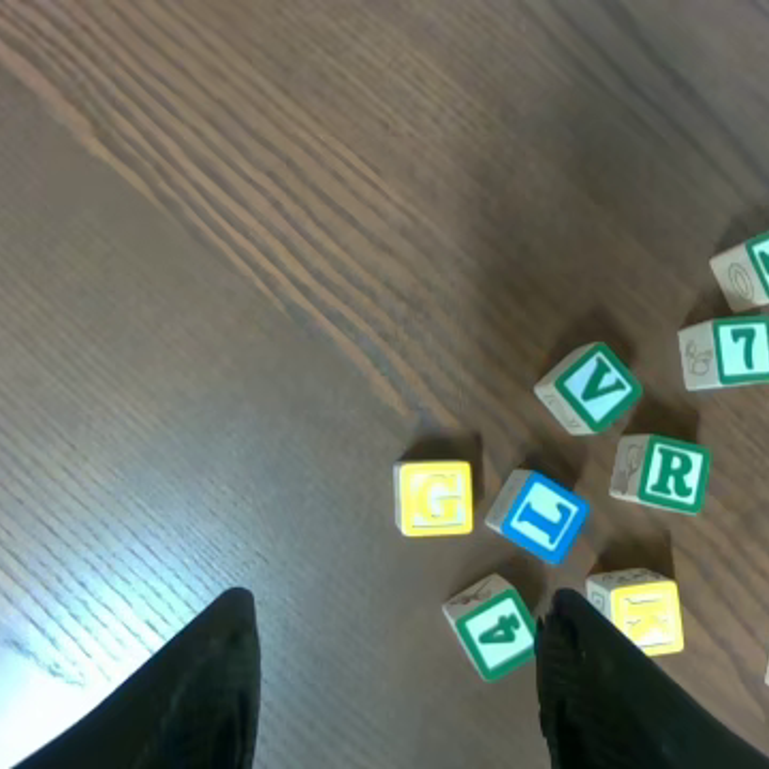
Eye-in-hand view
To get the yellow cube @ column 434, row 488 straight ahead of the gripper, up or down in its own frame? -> down
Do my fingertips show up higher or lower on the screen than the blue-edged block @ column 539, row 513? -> lower
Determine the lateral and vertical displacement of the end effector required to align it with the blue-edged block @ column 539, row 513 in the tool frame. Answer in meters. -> right by 0.062 meters, down by 0.106 meters
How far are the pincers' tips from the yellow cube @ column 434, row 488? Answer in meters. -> 0.197 meters
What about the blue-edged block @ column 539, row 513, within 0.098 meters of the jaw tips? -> no
